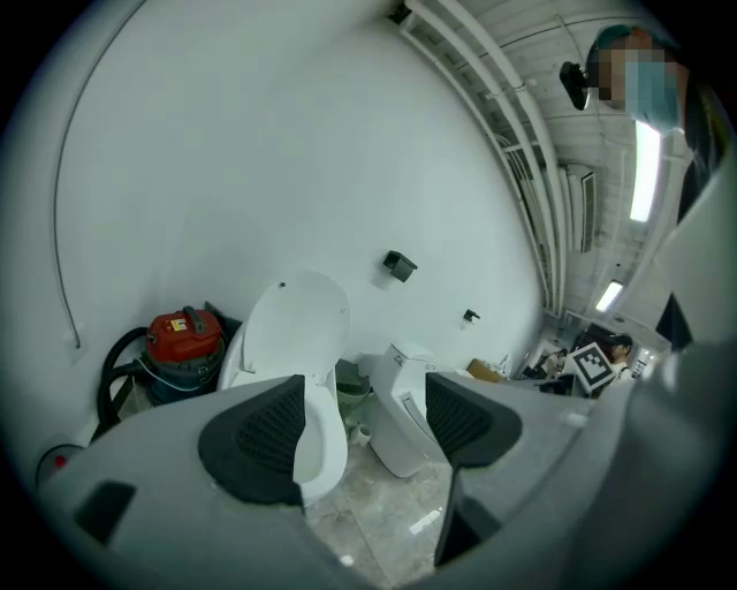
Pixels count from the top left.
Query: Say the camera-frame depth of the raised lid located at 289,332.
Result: 59.3 centimetres
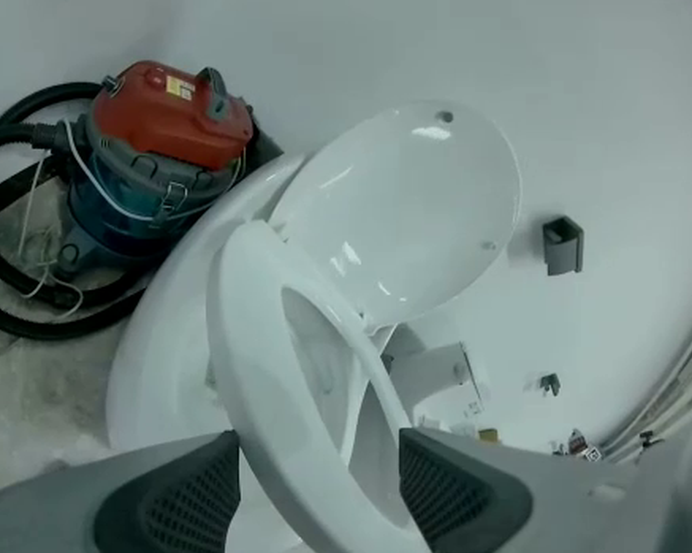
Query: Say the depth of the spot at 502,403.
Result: 150.4 centimetres
